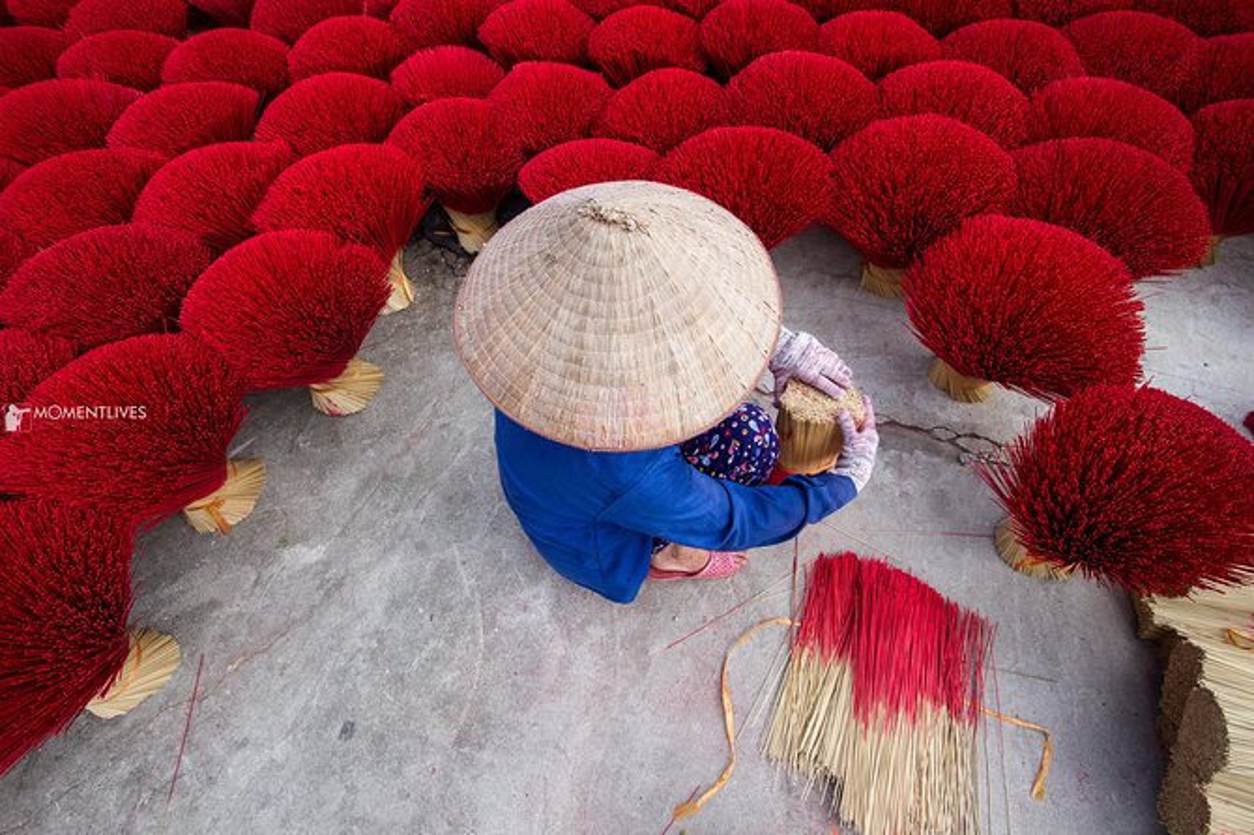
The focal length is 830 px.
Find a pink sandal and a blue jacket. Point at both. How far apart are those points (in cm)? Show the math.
Pink sandal: pixel (710, 570), depth ≈ 155.8 cm
Blue jacket: pixel (642, 506), depth ≈ 113.6 cm
Difference in the image plane ≈ 21.3 cm
Depth difference = 155.8 - 113.6 = 42.2 cm
Total distance = sqrt(difference in the image plane^2 + depth difference^2) = sqrt(21.3^2 + 42.2^2) = 47.3 cm
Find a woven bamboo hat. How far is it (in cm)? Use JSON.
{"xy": [618, 317], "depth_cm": 99.8}
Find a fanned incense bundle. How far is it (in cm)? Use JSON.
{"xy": [1024, 311], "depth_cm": 142.3}
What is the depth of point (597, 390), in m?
1.007
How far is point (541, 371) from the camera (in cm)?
102.7
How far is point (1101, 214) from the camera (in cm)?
159.8
